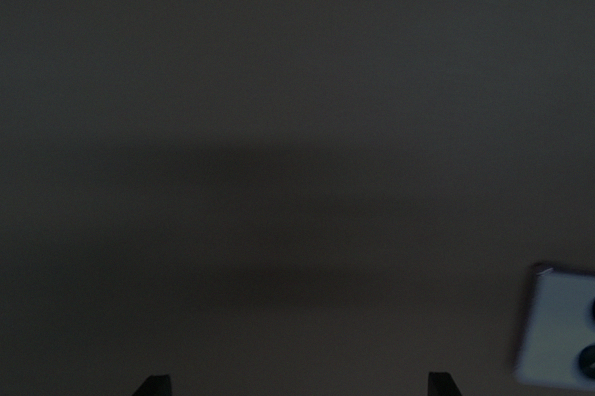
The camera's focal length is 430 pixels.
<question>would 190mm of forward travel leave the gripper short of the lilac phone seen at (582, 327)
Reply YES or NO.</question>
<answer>NO</answer>
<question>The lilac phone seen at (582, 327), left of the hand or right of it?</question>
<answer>right</answer>
